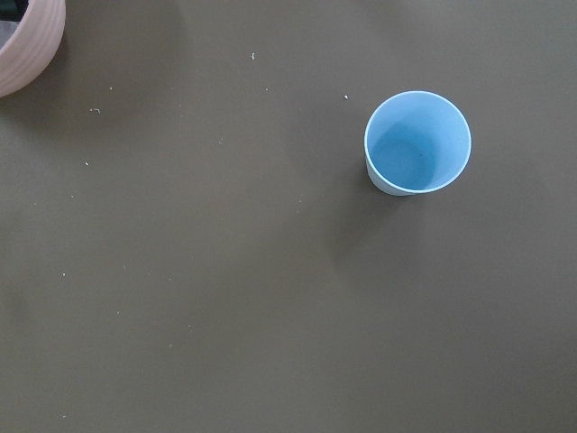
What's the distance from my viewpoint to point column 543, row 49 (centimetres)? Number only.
38.8
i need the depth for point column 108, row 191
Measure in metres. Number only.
0.409
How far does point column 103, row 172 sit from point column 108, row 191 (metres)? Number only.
0.020
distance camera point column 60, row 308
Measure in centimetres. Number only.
40.2
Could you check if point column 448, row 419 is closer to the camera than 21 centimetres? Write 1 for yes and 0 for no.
0
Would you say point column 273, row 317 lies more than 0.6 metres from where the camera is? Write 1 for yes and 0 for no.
0
